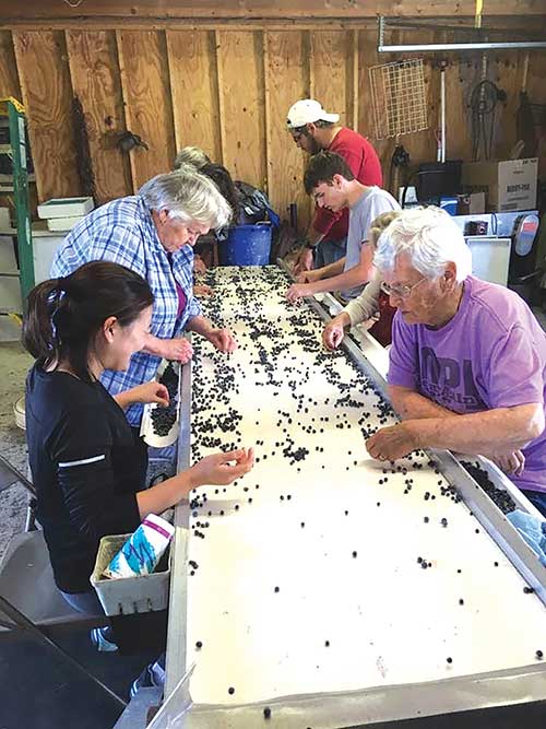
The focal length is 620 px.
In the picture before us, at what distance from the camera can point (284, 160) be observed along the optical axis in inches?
217

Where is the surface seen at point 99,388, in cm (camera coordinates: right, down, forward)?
(-42, 6, 150)

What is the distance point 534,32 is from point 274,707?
6.27 metres

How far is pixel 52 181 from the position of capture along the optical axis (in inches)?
209

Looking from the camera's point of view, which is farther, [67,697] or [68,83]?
[68,83]

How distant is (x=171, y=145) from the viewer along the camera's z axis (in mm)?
5332

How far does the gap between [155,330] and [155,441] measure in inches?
23.1

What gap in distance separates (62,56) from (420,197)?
3236 millimetres

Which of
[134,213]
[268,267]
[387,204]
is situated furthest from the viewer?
[268,267]

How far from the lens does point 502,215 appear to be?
535 centimetres

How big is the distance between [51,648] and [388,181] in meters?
5.09

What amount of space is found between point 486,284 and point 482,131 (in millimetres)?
4688

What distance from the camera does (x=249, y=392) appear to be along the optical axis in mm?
2084

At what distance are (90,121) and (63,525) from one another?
14.9ft

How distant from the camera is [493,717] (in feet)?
2.93

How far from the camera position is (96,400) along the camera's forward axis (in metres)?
1.38

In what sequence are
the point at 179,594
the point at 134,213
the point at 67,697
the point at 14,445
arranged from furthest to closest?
the point at 14,445, the point at 134,213, the point at 67,697, the point at 179,594

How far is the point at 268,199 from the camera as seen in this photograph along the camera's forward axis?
18.3 feet

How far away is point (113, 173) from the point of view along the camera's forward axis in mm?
5324

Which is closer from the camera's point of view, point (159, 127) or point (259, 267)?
point (259, 267)

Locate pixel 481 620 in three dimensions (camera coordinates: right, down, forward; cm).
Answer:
(35, 43, 104)

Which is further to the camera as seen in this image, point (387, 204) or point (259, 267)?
point (259, 267)

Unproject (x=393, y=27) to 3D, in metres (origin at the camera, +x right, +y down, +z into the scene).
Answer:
(1.02, -2.84, 5.22)
